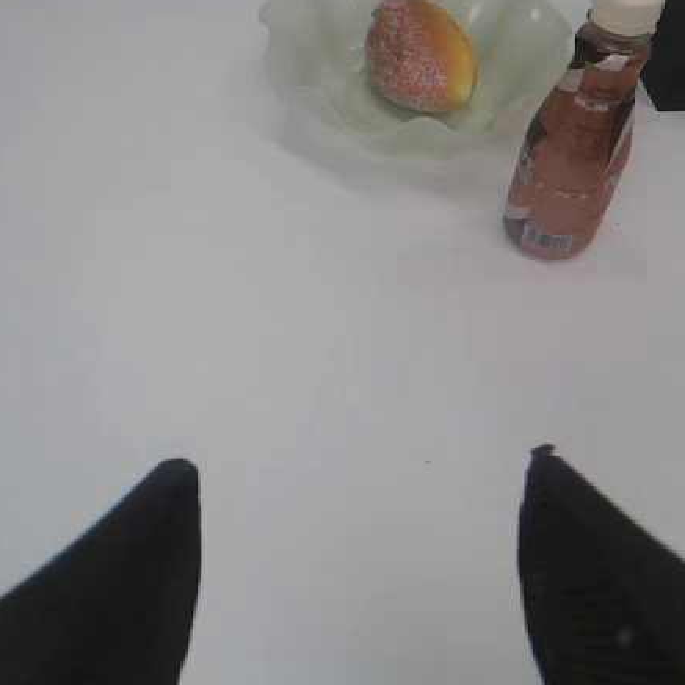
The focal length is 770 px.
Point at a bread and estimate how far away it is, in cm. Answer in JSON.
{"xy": [420, 52], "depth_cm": 50.3}
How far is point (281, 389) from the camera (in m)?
0.400
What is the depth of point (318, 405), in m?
0.395
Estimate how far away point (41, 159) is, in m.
0.500
